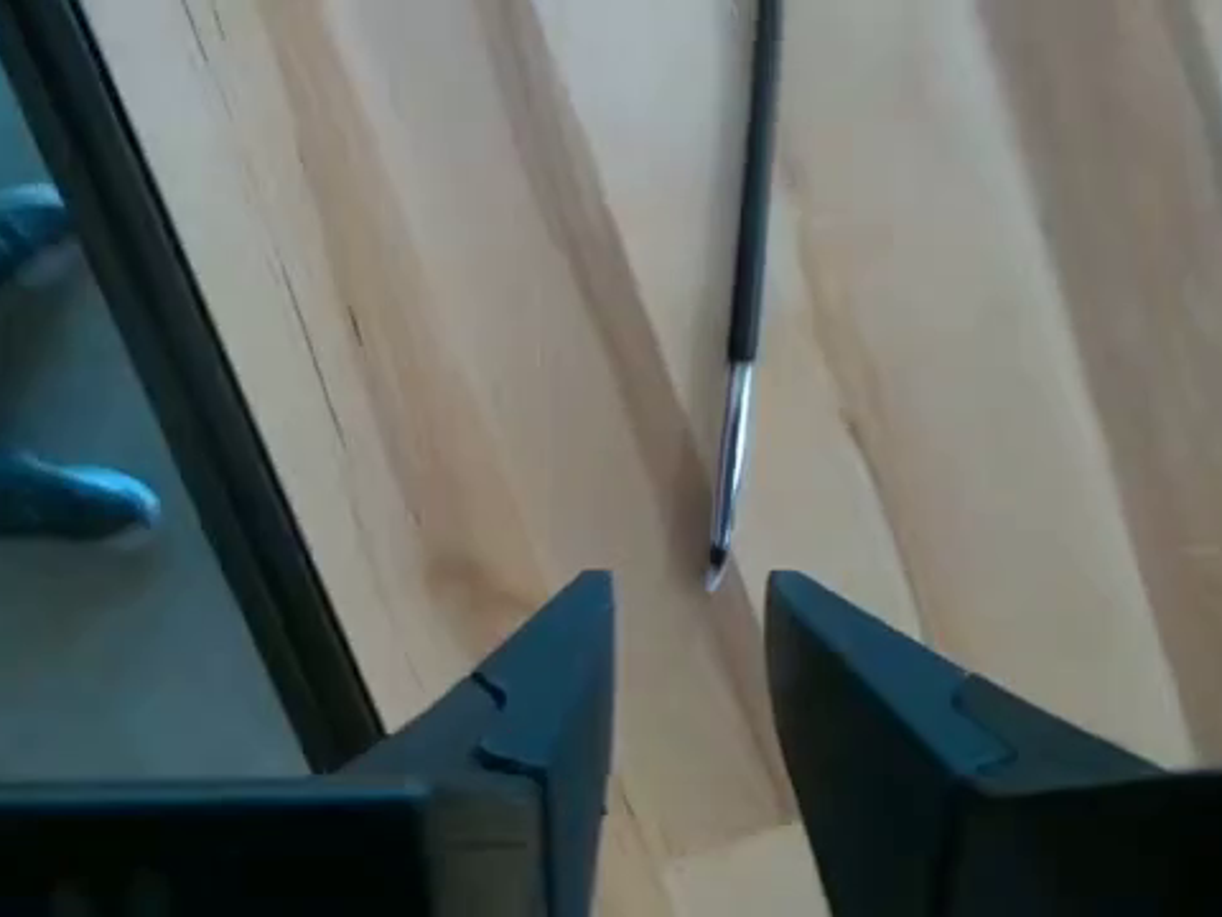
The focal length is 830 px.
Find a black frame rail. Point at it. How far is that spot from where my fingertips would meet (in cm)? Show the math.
Where the fingertips would meet: at (705, 600), depth ≈ 10.9 cm
Black frame rail: at (176, 357), depth ≈ 19.6 cm
Forward = object depth − fingertip depth = 19.6 − 10.9 = 8.7 cm
Right of the fingertips ≈ -11.7 cm
Down from the fingertips ≈ -4.2 cm
Distance = √(forward² + right² + down²) = √(8.7² + (-11.7)² + (-4.2)²) = 15.2 cm
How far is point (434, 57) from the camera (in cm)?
18.5
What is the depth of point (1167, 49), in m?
0.18
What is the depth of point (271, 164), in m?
0.19
